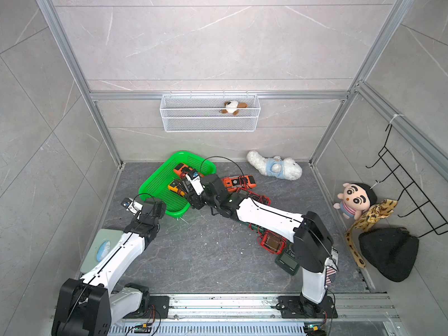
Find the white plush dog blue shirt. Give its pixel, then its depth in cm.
(276, 167), 103.2 cm
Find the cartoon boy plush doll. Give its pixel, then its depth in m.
(355, 197), 0.828 m
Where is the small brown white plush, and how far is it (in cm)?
(231, 107), 88.3 cm
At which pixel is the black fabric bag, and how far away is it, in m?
(379, 244), 0.693 m
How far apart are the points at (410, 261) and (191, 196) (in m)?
0.74
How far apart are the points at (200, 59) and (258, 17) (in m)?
0.25
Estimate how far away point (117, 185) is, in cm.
113.7
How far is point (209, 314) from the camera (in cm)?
74.1
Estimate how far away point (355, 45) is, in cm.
79.7
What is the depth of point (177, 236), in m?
0.93
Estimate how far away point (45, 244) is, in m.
0.72
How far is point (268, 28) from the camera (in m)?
0.75
